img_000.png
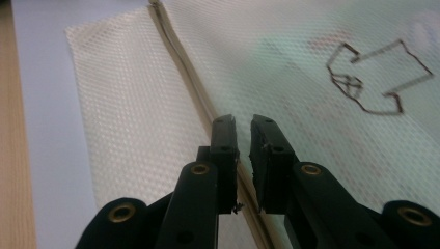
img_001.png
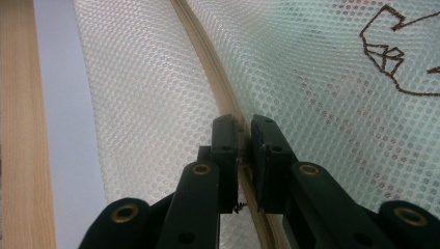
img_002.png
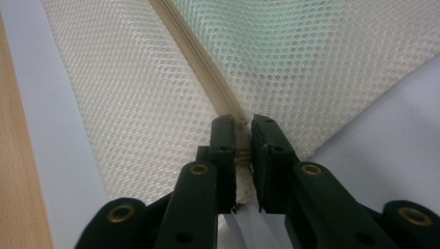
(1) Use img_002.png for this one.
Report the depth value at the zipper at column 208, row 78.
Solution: 0.124 meters.
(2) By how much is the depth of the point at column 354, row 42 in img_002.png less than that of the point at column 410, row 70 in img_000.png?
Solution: 0.037 meters.
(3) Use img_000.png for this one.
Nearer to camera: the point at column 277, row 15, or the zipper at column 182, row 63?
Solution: The zipper at column 182, row 63.
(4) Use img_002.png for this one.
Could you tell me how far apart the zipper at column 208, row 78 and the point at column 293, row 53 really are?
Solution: 0.053 meters.
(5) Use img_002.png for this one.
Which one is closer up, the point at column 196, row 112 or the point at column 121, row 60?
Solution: The point at column 196, row 112.
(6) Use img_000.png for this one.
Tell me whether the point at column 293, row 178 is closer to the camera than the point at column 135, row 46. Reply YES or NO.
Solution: YES.
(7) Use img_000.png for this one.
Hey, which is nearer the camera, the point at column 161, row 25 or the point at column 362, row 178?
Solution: The point at column 362, row 178.
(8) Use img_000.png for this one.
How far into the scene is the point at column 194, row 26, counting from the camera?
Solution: 0.202 meters.
